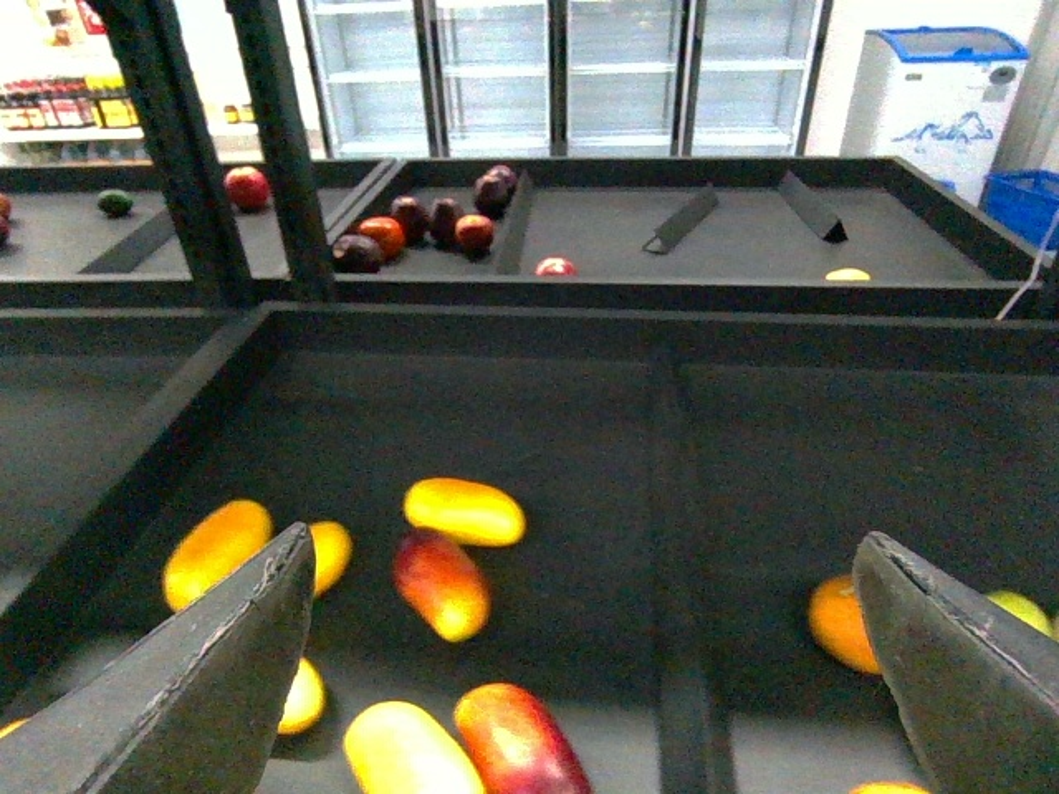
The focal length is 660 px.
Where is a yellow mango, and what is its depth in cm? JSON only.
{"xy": [464, 510], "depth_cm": 63.0}
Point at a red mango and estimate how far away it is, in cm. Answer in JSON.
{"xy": [440, 581], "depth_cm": 54.0}
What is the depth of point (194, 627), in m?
0.074
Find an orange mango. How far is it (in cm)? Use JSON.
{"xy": [215, 551], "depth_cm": 58.3}
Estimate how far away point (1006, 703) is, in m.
0.073
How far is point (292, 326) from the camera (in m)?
0.948
